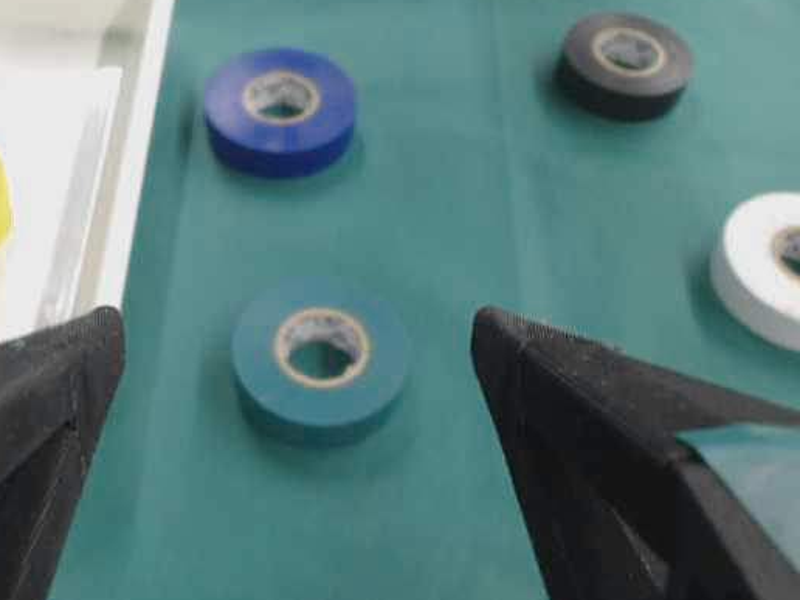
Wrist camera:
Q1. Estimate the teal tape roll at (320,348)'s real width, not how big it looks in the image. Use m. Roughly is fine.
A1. 0.07 m

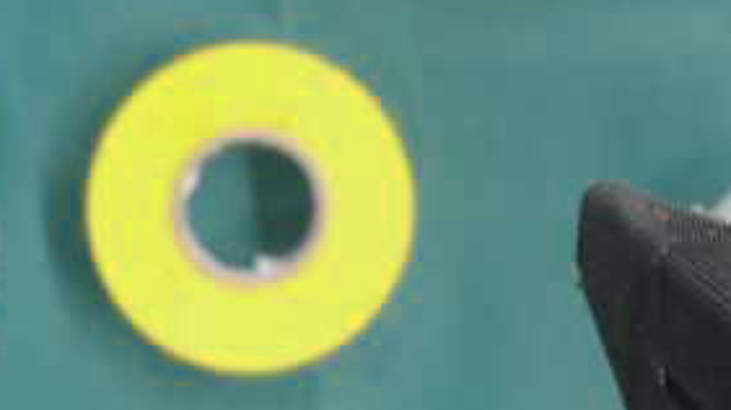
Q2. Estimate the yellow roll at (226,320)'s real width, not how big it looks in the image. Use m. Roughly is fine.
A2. 0.08 m

